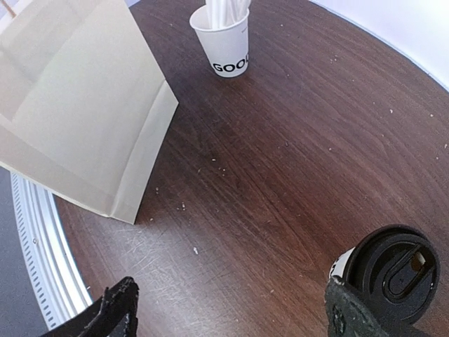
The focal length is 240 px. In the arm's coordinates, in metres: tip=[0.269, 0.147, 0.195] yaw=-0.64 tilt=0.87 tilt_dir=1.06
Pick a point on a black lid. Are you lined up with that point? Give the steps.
Black lid: at (394, 272)
Going straight down, the gripper lands at: (256, 281)
Error right in the picture ≈ 0.108 m
Error up in the picture ≈ -0.004 m
Picture right, in the arm's axes = (cos(yaw), sin(yaw)) = (cos(-0.64), sin(-0.64)) = (0.802, -0.597)
Picture up, in the arm's axes = (-sin(yaw), cos(yaw)) = (0.597, 0.802)
Move = error right × picture right + error up × picture up = 0.108 × (0.802, -0.597) + (-0.004) × (0.597, 0.802) = (0.084, -0.068) m
Target = tip + move = (0.269, 0.147) + (0.084, -0.068) = (0.353, 0.079) m
Distance to move = √(0.084² + (-0.068)²) = 0.108 m
Lined up (within 0.02 m)? 0.108 ≥ 0.02, so no
